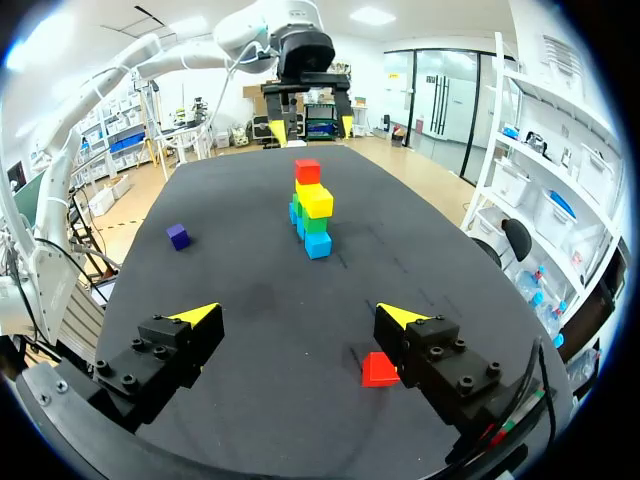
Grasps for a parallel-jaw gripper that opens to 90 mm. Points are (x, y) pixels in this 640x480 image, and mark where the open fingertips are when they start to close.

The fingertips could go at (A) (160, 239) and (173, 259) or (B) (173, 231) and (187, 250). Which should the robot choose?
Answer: B

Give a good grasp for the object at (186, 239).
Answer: [[165, 248], [193, 232]]

